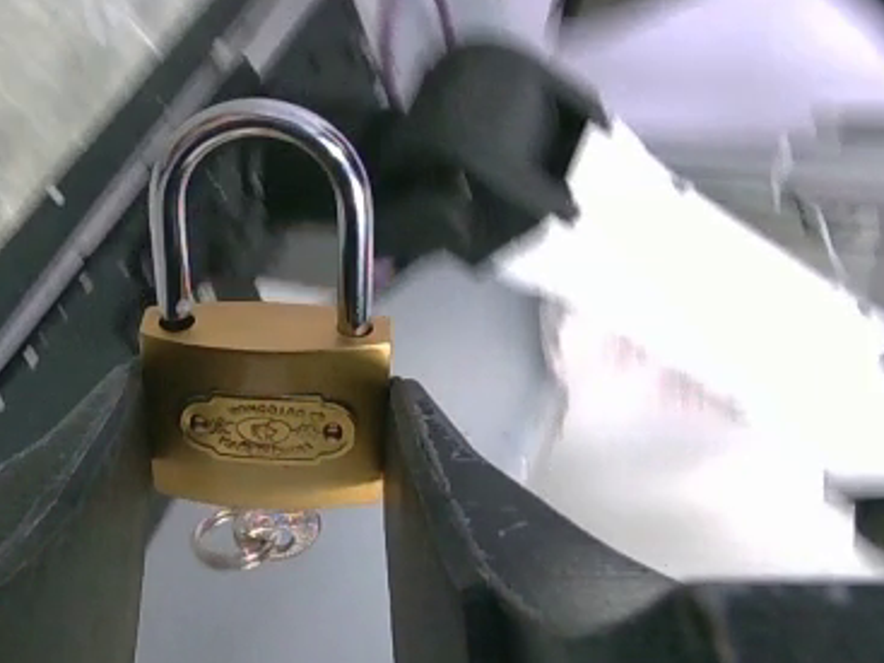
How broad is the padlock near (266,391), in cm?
about 3.1 centimetres
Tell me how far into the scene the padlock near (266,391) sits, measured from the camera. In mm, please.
about 137 millimetres
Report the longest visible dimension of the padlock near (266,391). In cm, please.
about 6.2 centimetres
